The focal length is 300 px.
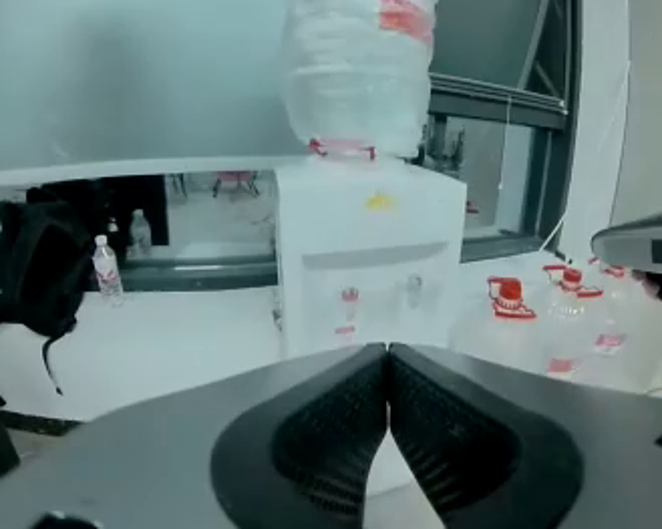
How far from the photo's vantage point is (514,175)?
1422 mm

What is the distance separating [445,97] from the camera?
0.93 metres

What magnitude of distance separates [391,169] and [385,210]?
0.256 ft

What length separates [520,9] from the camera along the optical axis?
0.90 metres

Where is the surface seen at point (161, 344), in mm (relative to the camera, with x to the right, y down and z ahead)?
(-460, 231, 818)

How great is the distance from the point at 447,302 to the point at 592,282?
2.526ft

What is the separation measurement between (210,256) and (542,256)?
4.905 ft

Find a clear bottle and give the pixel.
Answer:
(363,19)

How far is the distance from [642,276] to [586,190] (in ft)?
4.20

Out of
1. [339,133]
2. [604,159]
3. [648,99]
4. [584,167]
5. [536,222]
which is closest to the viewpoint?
[339,133]

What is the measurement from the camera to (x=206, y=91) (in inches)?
33.76

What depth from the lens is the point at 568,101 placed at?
1.00m

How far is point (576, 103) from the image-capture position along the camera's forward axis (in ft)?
3.20

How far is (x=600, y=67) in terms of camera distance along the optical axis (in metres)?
0.81

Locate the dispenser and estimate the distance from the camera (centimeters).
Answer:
(369,260), 49.7 centimeters

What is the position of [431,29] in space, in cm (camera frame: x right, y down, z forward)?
(16.0, -39.2, 39.0)

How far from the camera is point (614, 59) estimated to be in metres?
0.73

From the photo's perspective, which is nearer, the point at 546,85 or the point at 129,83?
the point at 129,83

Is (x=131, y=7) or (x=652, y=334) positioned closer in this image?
(x=131, y=7)
